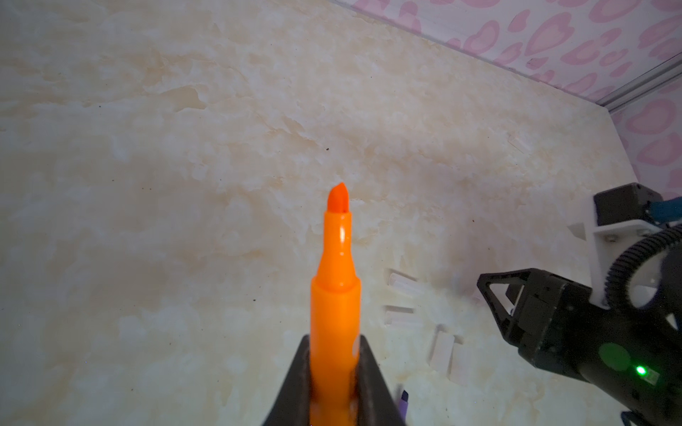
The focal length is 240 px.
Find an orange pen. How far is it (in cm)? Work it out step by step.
Pixel: (335, 287)
Edge pixels: (311, 303), (360, 304)
Size in pixels = sqrt((360 - 311)^2 + (304 - 303)^2) = 49 px
Physical size ≈ 1.4 cm
Depth = focal length * physical size / size in pixels = 240 * 1.4 / 49 = 6.9 cm
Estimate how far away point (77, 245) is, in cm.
18.6
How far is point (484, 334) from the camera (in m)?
0.276
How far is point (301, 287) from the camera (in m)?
0.229
